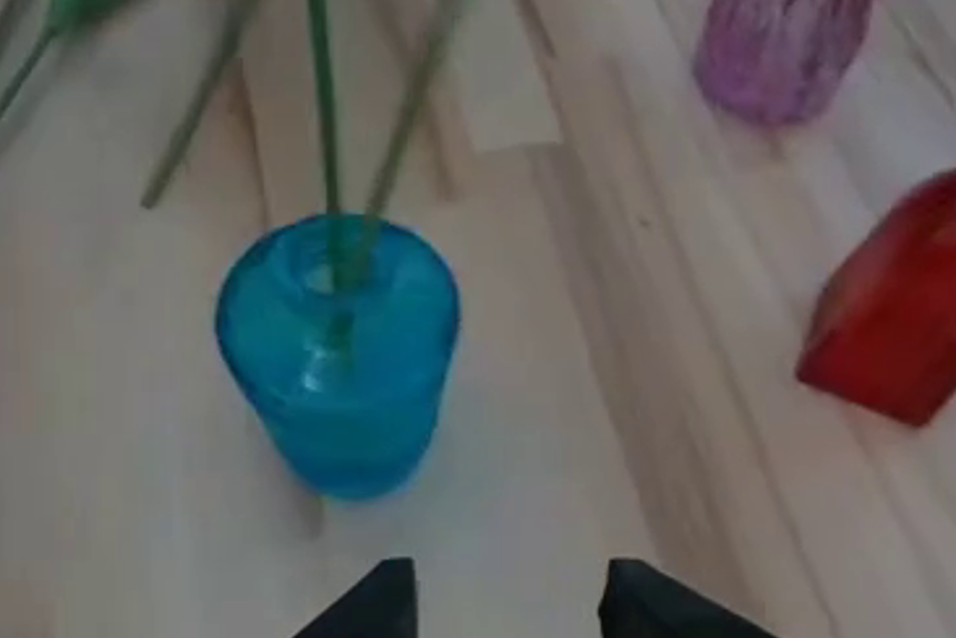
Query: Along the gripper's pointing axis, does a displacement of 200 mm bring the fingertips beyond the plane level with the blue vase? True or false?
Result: true
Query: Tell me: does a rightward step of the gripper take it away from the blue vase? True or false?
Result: true
